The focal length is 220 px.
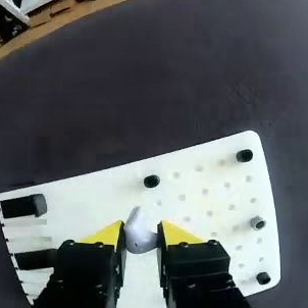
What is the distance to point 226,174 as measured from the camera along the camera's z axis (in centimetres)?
17.7

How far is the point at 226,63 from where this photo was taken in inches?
7.33

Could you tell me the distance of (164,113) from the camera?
193 mm

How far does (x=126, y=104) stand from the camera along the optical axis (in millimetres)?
199

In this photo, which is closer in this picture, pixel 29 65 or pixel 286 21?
pixel 286 21

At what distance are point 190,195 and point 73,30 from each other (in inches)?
8.89

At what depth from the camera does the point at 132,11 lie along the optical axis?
8.04 inches

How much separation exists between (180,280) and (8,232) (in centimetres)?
23.7

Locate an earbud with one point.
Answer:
(136, 227)

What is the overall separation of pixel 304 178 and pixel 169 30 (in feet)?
0.65

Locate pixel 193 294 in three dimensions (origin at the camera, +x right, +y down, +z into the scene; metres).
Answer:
(0.014, 0.050, 0.064)

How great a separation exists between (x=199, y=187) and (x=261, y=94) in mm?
105

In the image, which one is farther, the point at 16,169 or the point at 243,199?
the point at 16,169

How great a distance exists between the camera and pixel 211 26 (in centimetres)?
19.0

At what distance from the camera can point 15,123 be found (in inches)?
8.69

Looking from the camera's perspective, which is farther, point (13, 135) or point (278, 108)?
point (13, 135)

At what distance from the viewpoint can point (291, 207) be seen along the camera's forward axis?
6.71 inches

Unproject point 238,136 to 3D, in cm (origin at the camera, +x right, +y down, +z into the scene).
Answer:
(7.3, -1.5, 17.7)
